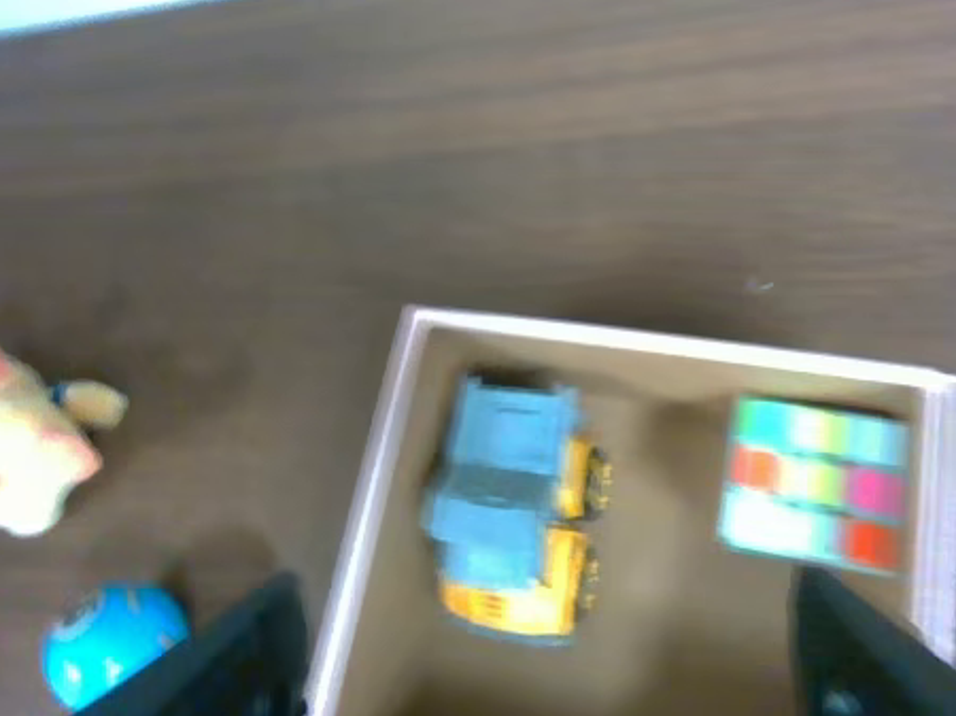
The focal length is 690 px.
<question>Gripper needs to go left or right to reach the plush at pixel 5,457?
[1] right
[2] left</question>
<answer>2</answer>
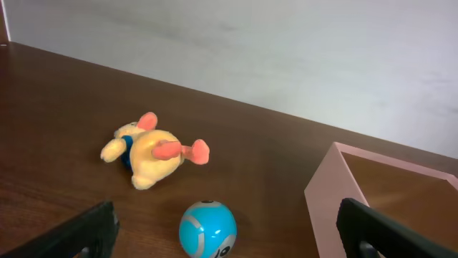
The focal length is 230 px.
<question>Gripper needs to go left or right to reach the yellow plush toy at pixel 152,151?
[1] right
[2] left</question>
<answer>2</answer>
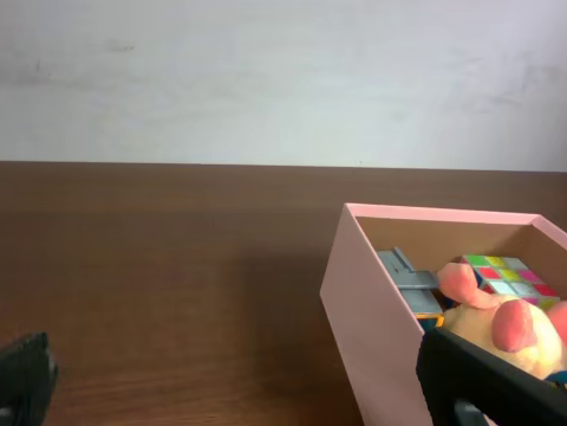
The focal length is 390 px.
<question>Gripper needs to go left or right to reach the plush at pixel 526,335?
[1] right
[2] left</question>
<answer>1</answer>
